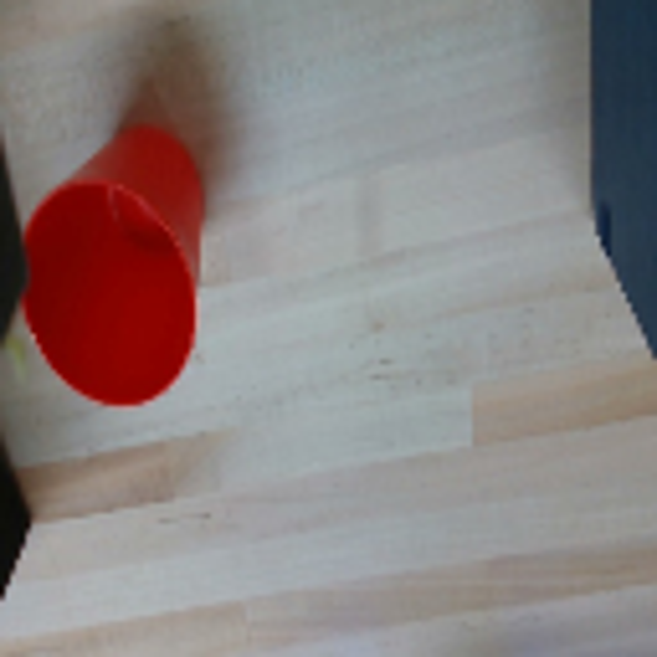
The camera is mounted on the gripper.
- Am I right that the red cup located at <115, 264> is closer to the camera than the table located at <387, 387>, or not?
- Yes
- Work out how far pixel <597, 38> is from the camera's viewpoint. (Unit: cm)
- 30.6 cm
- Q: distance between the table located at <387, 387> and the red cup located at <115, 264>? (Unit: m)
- 0.167 m
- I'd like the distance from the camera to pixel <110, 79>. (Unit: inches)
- 12.8 in
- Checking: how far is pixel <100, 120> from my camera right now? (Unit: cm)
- 33.2 cm
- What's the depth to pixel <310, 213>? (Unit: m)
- 0.350 m
